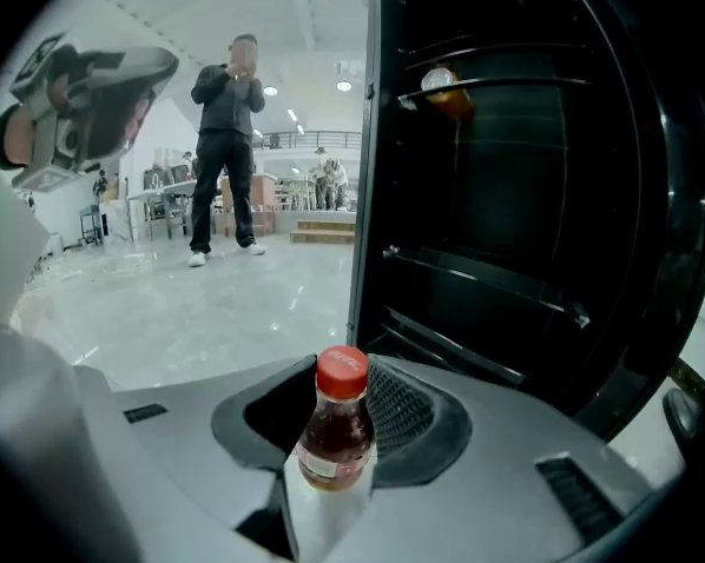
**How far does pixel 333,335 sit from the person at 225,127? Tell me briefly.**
Estimated: 128.3 cm.

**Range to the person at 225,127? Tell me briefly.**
About 69.2 cm from the camera.

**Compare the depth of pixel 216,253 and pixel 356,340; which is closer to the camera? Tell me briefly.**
Pixel 356,340.

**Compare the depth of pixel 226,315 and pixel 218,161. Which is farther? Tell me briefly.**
The more distant is pixel 218,161.

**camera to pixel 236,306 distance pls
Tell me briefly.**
That's 55.6 cm.

